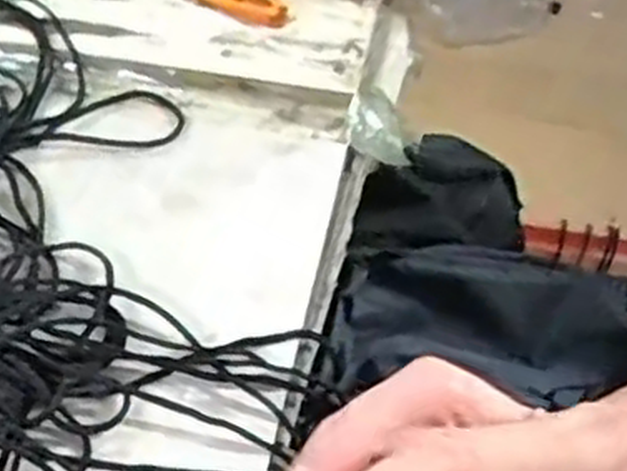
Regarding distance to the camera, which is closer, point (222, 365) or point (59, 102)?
point (222, 365)

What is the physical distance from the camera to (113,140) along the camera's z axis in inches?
21.32

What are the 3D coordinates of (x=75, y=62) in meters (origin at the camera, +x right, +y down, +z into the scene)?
(-0.143, -0.102, 0.581)

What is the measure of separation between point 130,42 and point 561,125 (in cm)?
114.4

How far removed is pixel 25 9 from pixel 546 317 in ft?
2.105

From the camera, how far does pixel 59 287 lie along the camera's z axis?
0.469 metres

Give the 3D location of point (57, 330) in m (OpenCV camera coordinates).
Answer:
(-0.121, 0.045, 0.447)

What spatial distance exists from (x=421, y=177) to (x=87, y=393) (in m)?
0.604

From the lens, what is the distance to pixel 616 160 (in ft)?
5.412

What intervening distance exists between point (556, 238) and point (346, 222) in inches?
24.39

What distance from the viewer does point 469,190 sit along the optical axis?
1.005m

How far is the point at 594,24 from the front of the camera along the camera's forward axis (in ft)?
5.815

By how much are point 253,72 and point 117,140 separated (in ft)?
0.303

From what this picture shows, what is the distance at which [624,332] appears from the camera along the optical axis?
1057 millimetres

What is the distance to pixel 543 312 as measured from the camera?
1.025m

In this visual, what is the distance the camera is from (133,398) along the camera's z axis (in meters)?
0.428

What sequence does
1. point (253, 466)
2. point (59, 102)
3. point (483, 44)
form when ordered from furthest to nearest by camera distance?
point (483, 44) > point (59, 102) > point (253, 466)

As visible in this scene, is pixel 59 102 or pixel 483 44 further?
pixel 483 44

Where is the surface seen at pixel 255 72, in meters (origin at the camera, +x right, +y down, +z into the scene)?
(-0.035, -0.094, 0.577)

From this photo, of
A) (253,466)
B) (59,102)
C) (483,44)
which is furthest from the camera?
(483,44)

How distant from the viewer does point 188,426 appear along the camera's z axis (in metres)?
0.427

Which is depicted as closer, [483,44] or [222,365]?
[222,365]

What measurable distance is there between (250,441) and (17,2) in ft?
1.089
